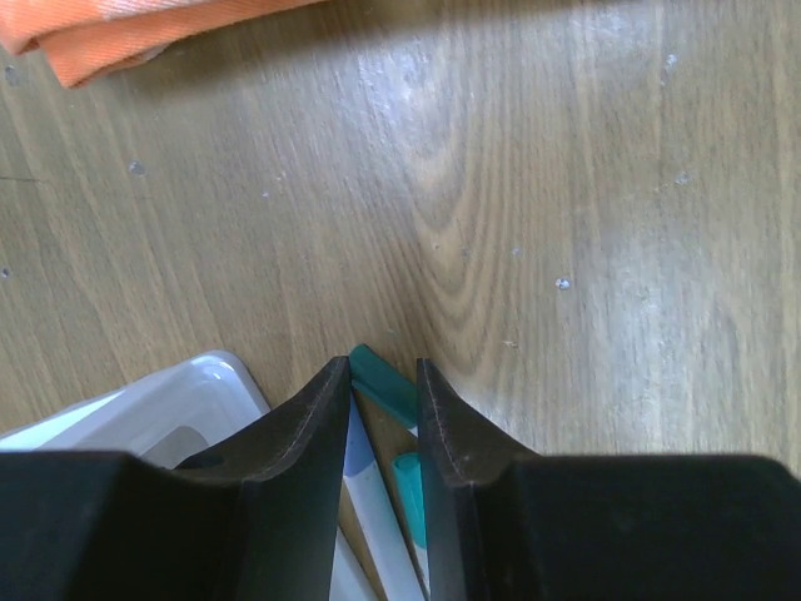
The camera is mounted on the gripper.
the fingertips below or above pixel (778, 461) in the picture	Above.
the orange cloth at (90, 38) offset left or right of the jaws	Left by 6.9 centimetres.
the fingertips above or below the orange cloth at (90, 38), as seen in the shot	Below.
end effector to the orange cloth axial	4.4 centimetres.
